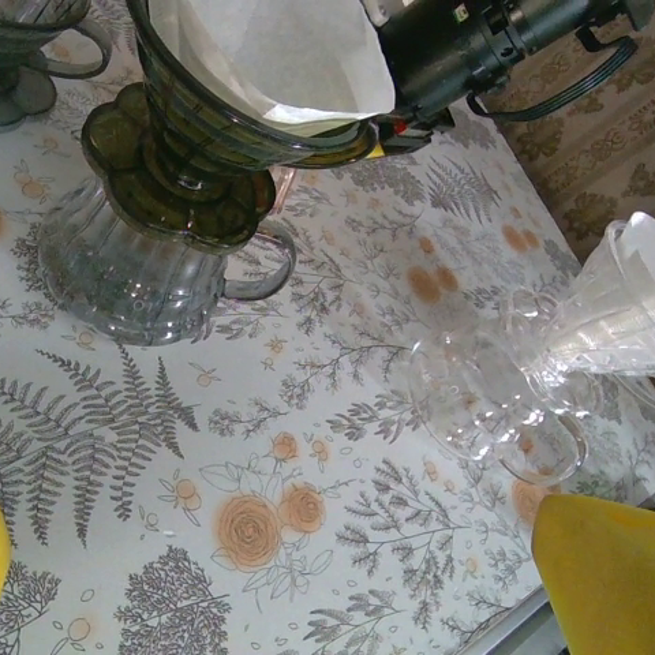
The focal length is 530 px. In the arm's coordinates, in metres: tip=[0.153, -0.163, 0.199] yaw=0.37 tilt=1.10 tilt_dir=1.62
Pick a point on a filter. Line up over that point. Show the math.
Filter: at (269, 55)
Spot straight below the gripper: (48, 604)
Offset right in the image ≈ 0.022 m
Offset up in the image ≈ 0.207 m
Image right, in the arm's axes = (cos(yaw), sin(yaw)) = (cos(0.37), sin(0.37)) = (0.932, 0.362)
Image up, in the arm's axes = (-sin(yaw), cos(yaw)) = (-0.362, 0.932)
Move = offset right * image right + offset up * image up = 0.022 * (0.932, 0.362) + 0.207 * (-0.362, 0.932) = (-0.054, 0.201) m
Target = tip + move = (0.153, -0.163) + (-0.054, 0.201) = (0.099, 0.038) m
Length of the move = sqrt((-0.054)^2 + 0.201^2) = 0.208 m
Lined up before the move (within 0.02 m)? 0.208 >= 0.02, so no
